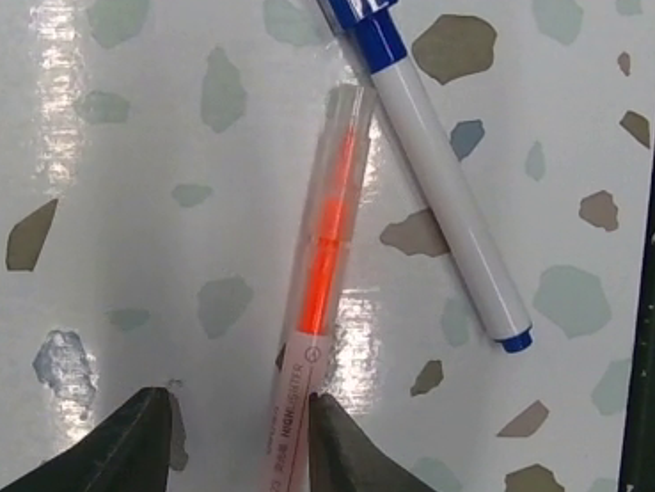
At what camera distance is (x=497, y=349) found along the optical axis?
170 millimetres

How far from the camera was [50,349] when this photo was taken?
0.497 feet

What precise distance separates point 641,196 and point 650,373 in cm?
4.4

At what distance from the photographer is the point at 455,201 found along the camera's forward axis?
155 mm

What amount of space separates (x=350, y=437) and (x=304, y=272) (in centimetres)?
5.2

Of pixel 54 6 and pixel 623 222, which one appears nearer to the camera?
pixel 54 6

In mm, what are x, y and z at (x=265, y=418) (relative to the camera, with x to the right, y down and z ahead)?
(-15, 41, 162)

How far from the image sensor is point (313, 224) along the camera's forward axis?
154mm

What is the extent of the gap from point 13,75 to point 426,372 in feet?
0.376

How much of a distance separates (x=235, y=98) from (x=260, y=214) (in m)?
0.026

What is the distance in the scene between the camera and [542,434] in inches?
6.88

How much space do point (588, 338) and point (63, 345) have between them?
12.6 centimetres

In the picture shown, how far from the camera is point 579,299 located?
6.76 inches

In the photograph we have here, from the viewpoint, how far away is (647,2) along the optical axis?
165 mm

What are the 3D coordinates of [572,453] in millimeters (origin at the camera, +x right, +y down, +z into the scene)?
(62, 53, 177)

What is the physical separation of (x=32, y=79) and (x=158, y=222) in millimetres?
40

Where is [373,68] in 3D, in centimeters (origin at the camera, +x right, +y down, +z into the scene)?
(0.9, -3.7, 14.9)

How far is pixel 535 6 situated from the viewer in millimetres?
161

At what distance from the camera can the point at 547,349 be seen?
0.172m

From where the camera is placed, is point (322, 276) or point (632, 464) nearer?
point (322, 276)
